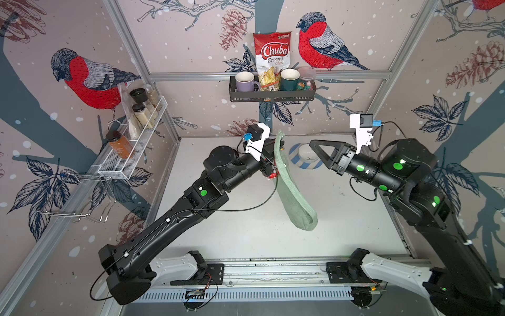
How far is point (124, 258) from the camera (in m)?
0.385
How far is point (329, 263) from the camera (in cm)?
76.6
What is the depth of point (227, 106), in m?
1.130
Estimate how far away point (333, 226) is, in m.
0.870
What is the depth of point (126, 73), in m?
0.822
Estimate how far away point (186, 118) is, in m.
1.175
